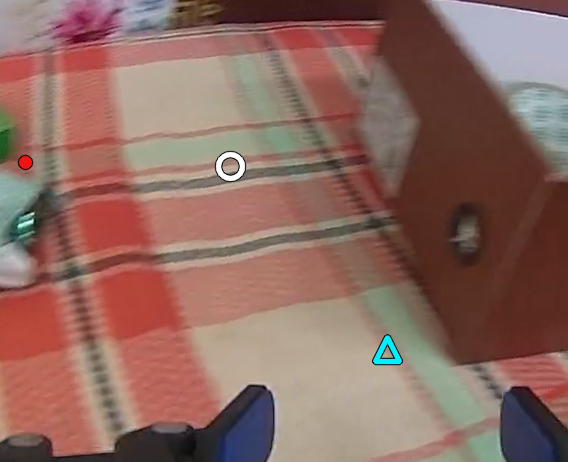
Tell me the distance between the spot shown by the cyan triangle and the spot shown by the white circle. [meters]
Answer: 0.135m
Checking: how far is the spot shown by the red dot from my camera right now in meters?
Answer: 0.326m
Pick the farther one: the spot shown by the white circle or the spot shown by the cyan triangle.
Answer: the spot shown by the white circle
